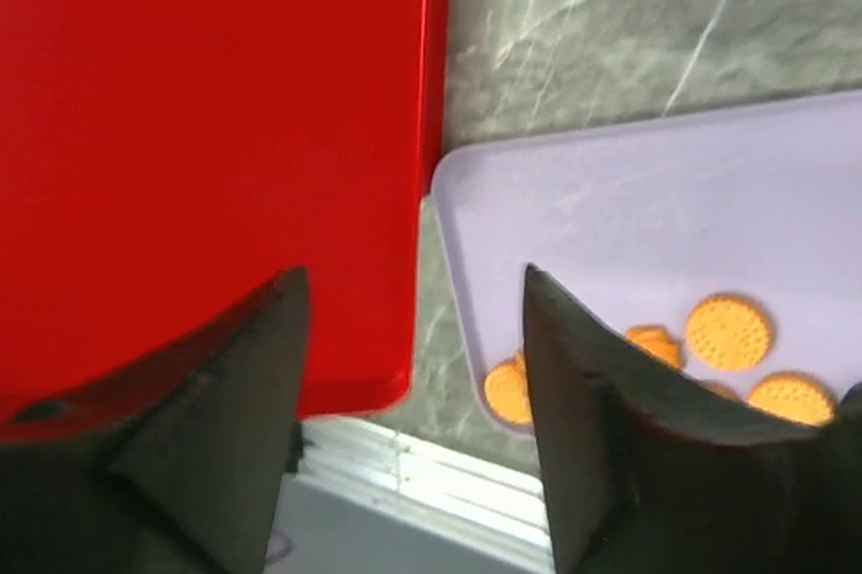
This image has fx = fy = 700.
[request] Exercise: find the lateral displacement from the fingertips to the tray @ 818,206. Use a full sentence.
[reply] Compared with the fingertips, the tray @ 818,206 sits off to the side by 21.9 cm right.
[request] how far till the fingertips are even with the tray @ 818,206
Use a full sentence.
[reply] Along the tool axis, the tray @ 818,206 sits beyond the tool tip by 16.5 cm.
